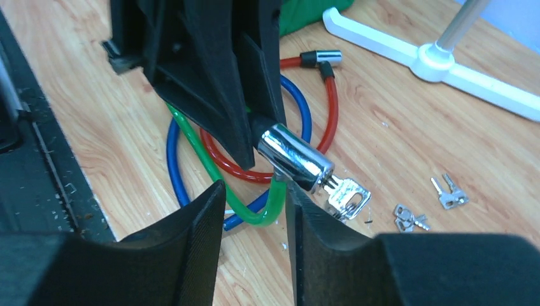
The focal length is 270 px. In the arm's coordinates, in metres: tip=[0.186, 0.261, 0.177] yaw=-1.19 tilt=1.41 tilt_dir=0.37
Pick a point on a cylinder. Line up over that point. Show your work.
Cylinder: at (295, 159)
Spot straight below the gripper: (247, 249)
Offset right in the image ≈ 0.019 m
Offset up in the image ≈ 0.010 m
Image right, in the arm's axes = (cos(yaw), sin(yaw)) = (cos(-1.19), sin(-1.19)) = (0.372, -0.928)
Image up, in the arm's axes = (-sin(yaw), cos(yaw)) = (0.928, 0.372)
Move = offset right × image right + offset up × image up = 0.019 × (0.372, -0.928) + 0.010 × (0.928, 0.372) = (0.016, -0.014) m
Goal = tip + move = (0.186, 0.261) + (0.016, -0.014) = (0.202, 0.247) m
Distance to move = √(0.016² + (-0.014)²) = 0.021 m
Already lined up (within 0.02 m)? 0.021 ≥ 0.02, so no
